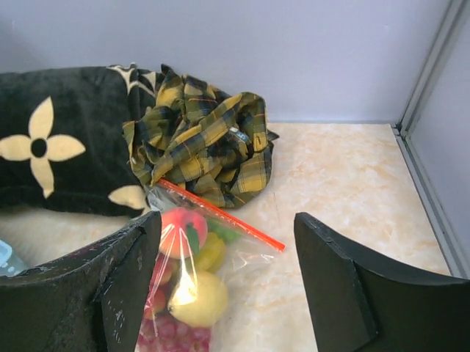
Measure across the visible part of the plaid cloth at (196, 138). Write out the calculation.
Actual size ≈ 25.3 cm
Opposite edges: (139, 120), (271, 162)
Size in pixels = √((271 - 139)² + (162 - 120)²) = 139 px
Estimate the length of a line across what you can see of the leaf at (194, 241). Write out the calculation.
Actual size ≈ 4.3 cm
Opposite edges: (188, 224), (198, 253)
Size in pixels = √((198 - 188)² + (253 - 224)²) = 31 px
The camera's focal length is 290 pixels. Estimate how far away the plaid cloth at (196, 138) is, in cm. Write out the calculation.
Distance = focal length × actual size / size in pixels = 290 × 25.3 / 139 = 52.8 cm
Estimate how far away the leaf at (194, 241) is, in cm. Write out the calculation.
Distance = focal length × actual size / size in pixels = 290 × 4.3 / 31 = 40.2 cm
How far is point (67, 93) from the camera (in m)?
0.53
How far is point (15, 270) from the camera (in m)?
0.44
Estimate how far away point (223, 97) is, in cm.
63.7
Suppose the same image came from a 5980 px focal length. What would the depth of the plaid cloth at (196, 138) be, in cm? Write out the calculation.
Distance = focal length × actual size / size in pixels = 5980 × 25.3 / 139 = 1088.4 cm
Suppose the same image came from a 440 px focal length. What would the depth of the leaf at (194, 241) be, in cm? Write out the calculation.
Distance = focal length × actual size / size in pixels = 440 × 4.3 / 31 = 61.0 cm
